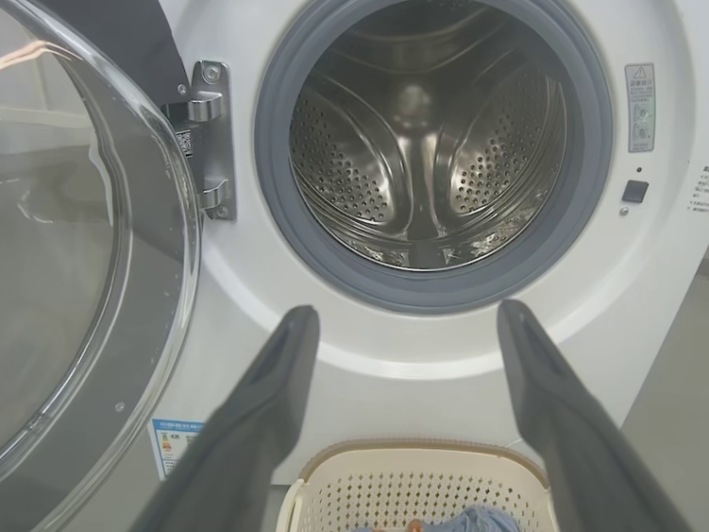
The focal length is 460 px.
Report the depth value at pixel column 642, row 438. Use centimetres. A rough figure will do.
73
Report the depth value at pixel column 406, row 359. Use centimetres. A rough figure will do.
54
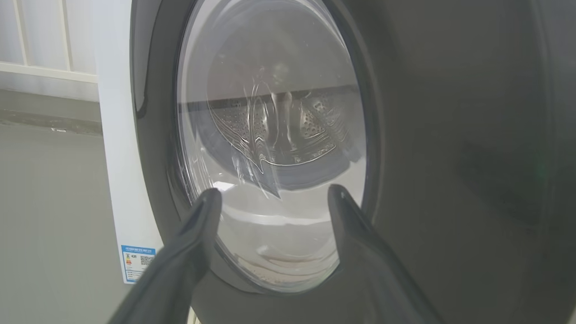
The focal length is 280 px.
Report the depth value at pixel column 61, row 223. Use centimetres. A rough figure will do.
73
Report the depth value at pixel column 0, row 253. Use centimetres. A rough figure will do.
62
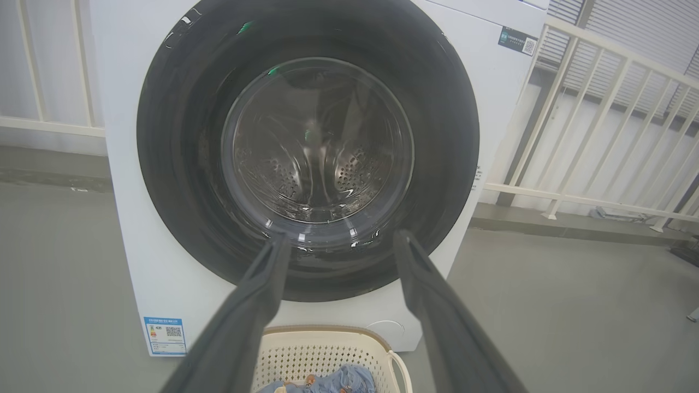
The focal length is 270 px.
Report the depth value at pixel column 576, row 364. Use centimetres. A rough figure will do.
70
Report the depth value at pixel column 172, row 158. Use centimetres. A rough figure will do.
35
